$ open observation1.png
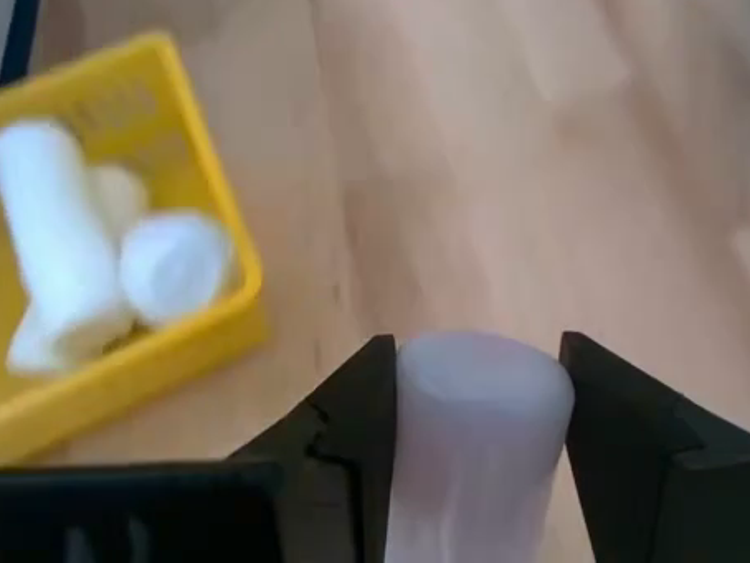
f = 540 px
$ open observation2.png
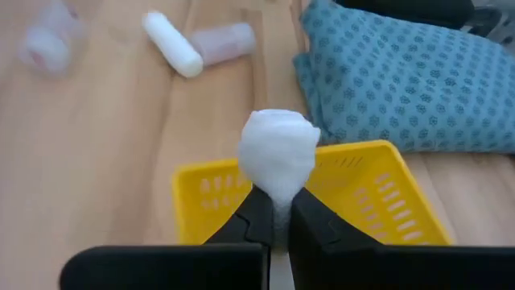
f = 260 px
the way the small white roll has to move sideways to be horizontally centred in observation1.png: right.
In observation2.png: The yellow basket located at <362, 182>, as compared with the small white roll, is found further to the right in the image.
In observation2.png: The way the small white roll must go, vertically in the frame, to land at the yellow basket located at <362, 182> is down.
